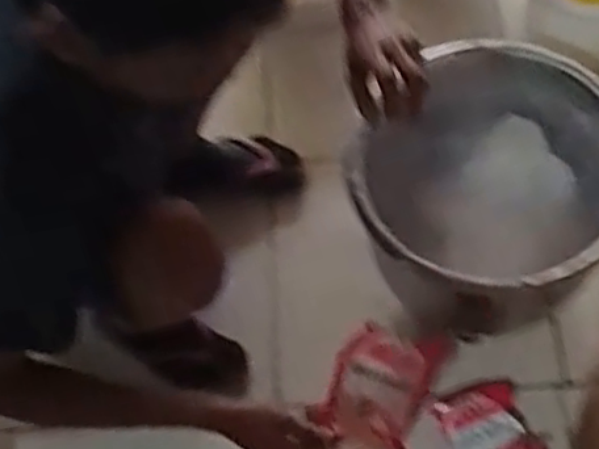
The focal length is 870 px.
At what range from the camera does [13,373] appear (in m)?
0.935

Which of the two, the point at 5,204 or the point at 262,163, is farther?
the point at 262,163

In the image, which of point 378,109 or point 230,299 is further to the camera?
point 230,299

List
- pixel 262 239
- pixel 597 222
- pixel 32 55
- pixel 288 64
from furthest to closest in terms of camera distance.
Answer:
pixel 288 64 > pixel 262 239 > pixel 597 222 > pixel 32 55

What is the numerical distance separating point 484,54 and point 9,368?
0.673 metres

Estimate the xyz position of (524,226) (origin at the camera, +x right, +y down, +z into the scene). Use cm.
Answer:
(28.0, 0.2, 106.5)

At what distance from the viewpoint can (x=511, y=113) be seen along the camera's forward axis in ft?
3.815

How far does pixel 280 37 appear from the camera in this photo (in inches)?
64.79

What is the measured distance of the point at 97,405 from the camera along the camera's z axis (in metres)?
0.953

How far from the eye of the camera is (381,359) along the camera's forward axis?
0.997 m

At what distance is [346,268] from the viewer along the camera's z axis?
133.0cm

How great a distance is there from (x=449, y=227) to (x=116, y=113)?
1.443 feet

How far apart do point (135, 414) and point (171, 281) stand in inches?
6.80

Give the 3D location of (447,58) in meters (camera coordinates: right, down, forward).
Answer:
(0.189, -0.212, 1.106)

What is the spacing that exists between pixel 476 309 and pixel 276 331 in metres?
0.431

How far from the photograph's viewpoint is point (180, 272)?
0.886 m

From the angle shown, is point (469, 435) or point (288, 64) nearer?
point (469, 435)

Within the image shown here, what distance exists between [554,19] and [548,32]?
2.3 centimetres

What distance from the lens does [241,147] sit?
1.362m

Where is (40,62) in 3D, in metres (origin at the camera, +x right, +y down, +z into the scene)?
(-0.229, -0.144, 0.796)

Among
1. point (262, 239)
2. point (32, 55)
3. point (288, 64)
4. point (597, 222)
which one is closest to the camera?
point (32, 55)

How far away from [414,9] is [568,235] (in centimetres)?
58.5

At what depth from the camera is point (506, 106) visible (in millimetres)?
1165
